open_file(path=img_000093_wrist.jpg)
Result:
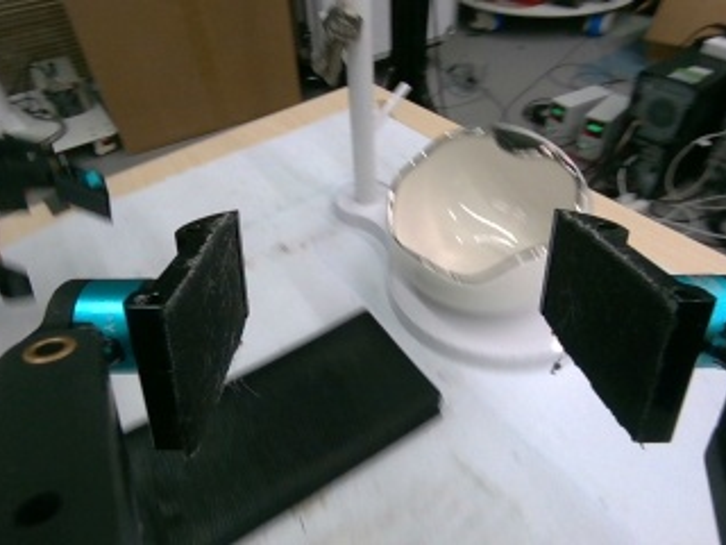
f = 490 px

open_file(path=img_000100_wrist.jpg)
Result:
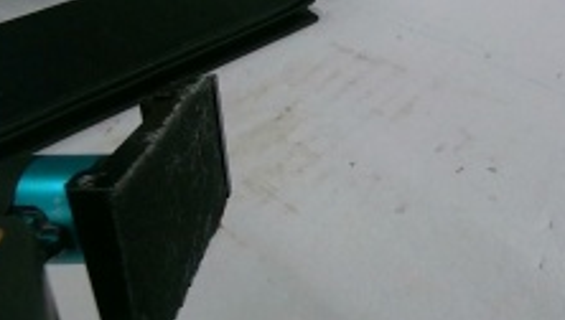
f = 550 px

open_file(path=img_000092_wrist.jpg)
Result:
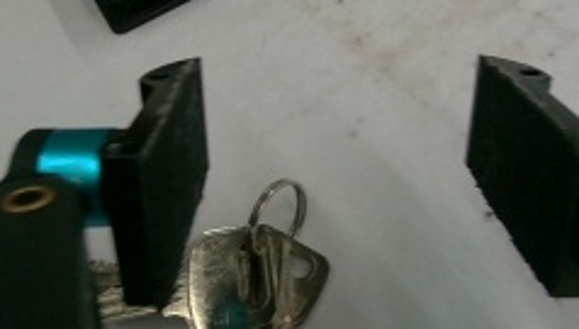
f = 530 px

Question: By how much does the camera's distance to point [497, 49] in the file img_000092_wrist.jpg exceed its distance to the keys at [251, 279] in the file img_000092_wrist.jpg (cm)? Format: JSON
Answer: {"result_cm": 3.4}

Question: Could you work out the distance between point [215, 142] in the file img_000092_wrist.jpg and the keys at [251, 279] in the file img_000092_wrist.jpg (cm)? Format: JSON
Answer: {"result_cm": 4.3}

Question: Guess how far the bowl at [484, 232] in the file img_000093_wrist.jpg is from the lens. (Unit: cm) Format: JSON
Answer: {"result_cm": 37.7}

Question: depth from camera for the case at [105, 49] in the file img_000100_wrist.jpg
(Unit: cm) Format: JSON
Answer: {"result_cm": 28.6}

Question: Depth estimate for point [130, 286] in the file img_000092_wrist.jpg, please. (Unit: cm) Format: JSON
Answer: {"result_cm": 8.1}

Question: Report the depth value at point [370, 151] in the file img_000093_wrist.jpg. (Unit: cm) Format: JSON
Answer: {"result_cm": 42.5}

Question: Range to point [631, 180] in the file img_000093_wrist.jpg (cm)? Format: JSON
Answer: {"result_cm": 152.2}

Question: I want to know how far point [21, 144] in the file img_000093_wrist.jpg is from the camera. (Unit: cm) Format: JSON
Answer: {"result_cm": 31.8}

